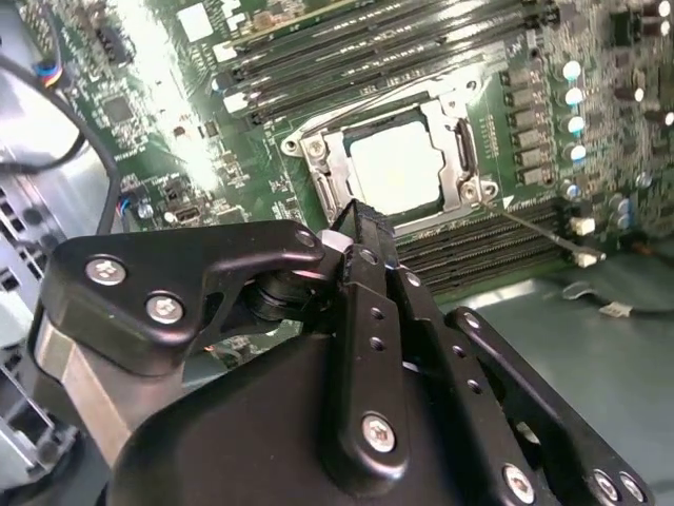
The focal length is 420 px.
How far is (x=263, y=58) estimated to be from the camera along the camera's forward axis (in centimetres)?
19.5

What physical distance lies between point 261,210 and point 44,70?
117 millimetres

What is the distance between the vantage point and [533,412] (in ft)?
0.329

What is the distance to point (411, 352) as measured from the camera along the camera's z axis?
105 millimetres

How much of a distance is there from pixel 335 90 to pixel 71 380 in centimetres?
17.3

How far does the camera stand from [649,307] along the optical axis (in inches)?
8.11

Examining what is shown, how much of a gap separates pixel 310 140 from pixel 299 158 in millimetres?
13

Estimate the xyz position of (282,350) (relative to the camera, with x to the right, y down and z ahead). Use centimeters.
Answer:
(-1.0, 2.0, 8.2)

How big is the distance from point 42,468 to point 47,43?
20.6cm

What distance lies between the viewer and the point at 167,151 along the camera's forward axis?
0.218 meters

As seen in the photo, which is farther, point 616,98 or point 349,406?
point 616,98

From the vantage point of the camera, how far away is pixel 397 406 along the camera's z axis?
7.1 cm

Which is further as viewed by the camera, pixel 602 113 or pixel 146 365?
pixel 602 113

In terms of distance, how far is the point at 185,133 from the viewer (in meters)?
0.214

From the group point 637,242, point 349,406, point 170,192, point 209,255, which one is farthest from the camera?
point 637,242

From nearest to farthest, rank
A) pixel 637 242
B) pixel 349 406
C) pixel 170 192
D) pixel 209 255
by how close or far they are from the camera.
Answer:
1. pixel 349 406
2. pixel 209 255
3. pixel 170 192
4. pixel 637 242

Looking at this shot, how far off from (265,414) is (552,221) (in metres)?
0.220

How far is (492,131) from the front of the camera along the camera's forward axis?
0.709 feet

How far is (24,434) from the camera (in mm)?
199

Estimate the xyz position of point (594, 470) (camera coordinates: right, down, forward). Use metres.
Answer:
(0.053, 0.045, 0.084)

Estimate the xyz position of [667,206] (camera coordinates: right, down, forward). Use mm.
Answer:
(190, -25, 236)

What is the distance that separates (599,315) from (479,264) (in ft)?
0.218
